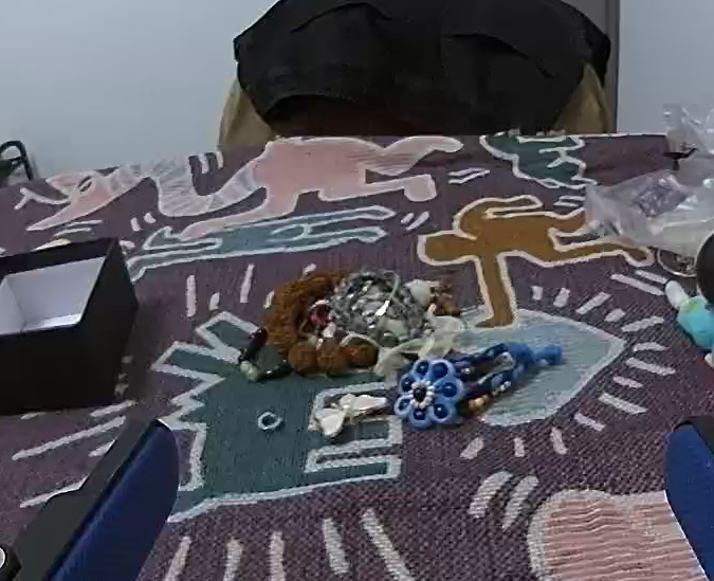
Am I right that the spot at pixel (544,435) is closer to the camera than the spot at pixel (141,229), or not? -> yes
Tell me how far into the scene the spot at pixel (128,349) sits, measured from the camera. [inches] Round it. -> 17 inches
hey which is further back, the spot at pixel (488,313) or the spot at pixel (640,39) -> the spot at pixel (640,39)
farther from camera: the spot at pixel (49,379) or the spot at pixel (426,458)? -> the spot at pixel (49,379)
